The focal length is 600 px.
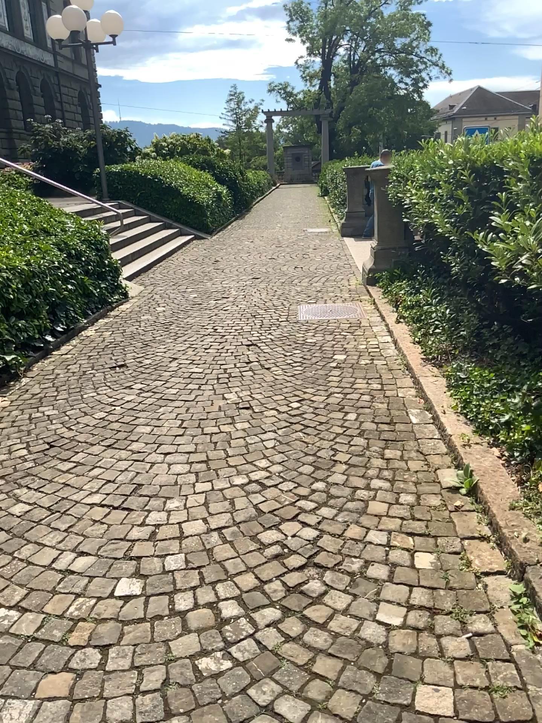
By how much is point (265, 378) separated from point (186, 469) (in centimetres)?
136

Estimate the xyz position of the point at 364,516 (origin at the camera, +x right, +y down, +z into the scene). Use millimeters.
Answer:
(400, 693, 2549)

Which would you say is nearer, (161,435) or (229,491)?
(229,491)

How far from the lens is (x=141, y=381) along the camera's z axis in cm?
442

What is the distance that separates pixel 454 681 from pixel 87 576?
1.31m

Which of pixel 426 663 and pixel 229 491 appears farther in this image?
pixel 229 491

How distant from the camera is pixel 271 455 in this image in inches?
124

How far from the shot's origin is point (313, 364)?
4.51 metres

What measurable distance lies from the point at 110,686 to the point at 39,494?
1299mm

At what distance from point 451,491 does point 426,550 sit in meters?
0.47

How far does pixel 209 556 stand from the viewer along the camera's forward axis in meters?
2.32

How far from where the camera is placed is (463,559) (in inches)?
87.8

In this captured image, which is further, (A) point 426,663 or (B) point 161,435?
(B) point 161,435

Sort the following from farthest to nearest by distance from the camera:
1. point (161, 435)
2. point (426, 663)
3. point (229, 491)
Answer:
point (161, 435), point (229, 491), point (426, 663)

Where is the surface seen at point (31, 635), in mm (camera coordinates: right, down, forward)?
(-774, 914, 1948)

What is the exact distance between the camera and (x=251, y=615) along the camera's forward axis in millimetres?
1996

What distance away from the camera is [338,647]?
1858mm

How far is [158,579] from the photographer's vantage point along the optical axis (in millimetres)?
2195

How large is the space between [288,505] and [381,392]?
1.47m

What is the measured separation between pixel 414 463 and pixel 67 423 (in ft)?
6.87

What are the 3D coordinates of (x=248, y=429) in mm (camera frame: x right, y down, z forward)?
(-124, 437, 3467)

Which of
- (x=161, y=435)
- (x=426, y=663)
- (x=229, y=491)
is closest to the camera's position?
(x=426, y=663)

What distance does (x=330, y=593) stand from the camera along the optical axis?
209 cm
